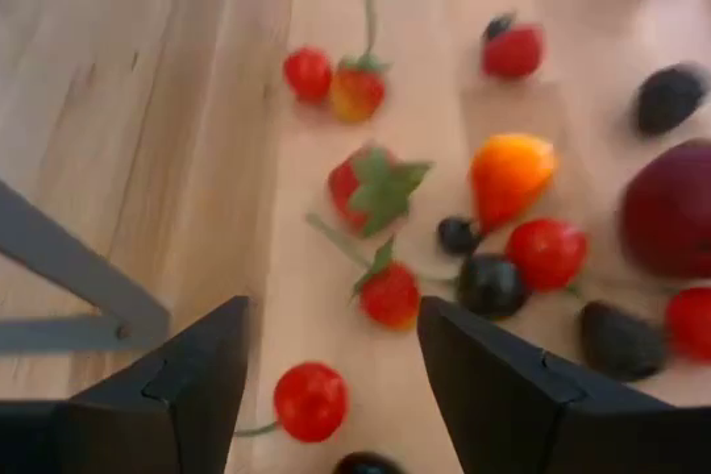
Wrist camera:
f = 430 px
**If a wipe transition reveals the image starting from the left edge, is the gripper revealed before or after the dark berry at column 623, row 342?**
before

**Which half of the picture (left or right) would you mask so that the dark berry stays visible?**
left

